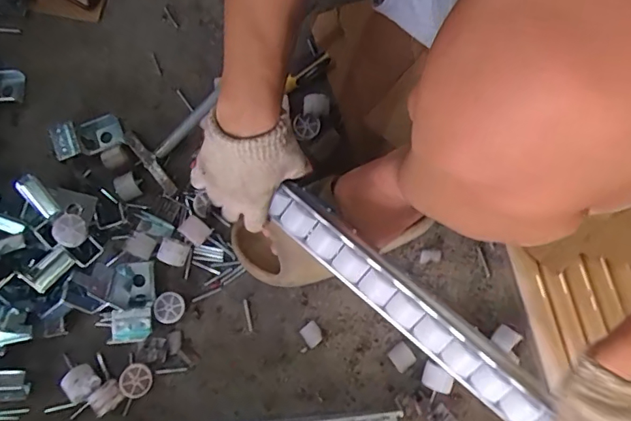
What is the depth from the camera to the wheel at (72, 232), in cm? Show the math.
Opposite edges: (51, 230), (88, 230)
Actual span parallel to the image plane ≈ 4.2 cm
Span in pixels = 88 - 51 = 37 px
Focal length ≈ 490 px
Distance from the camera = focal length × actual span / span in pixels = 490 × 4.2 / 37 = 55.6 cm
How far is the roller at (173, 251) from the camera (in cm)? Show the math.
Opposite edges: (158, 247), (187, 259)
Actual span parallel to the image plane ≈ 3.8 cm
Span in pixels = √((187 - 158)² + (259 - 247)²) = 31 px
Distance from the camera = focal length × actual span / span in pixels = 490 × 3.8 / 31 = 60.1 cm
